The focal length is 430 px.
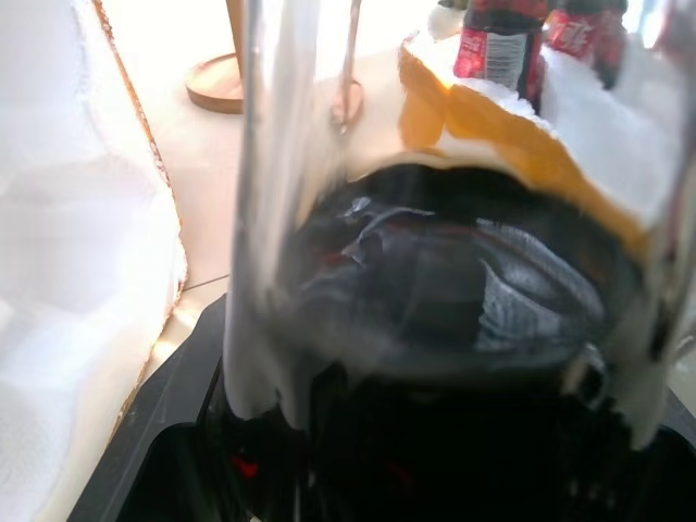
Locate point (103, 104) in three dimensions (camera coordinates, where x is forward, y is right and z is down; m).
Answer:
(0.164, -0.094, -0.060)

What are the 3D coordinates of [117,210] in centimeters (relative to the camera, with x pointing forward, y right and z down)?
(18.0, -9.7, -2.2)

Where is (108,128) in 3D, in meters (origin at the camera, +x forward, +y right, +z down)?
(0.168, -0.094, -0.053)

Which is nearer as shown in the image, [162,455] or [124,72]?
[162,455]

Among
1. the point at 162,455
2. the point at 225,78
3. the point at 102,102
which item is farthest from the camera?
the point at 225,78

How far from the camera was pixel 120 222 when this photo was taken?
183mm

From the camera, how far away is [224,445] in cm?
6.1

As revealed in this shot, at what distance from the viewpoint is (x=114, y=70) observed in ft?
0.548

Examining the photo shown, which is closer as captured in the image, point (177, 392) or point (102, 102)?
point (177, 392)

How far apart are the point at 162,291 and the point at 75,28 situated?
0.388 ft

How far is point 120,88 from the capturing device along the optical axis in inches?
6.73

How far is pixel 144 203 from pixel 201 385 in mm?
155

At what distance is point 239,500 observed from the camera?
61mm

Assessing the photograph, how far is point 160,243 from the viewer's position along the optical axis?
0.212 metres

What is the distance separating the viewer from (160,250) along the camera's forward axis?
21.3cm

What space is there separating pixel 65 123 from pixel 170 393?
0.431 feet

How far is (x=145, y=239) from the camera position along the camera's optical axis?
200 millimetres

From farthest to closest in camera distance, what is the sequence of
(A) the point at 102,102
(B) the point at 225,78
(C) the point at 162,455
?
(B) the point at 225,78 → (A) the point at 102,102 → (C) the point at 162,455

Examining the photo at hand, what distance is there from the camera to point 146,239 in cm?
20.0

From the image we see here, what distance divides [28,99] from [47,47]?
0.74 inches

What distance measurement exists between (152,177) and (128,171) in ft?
0.052
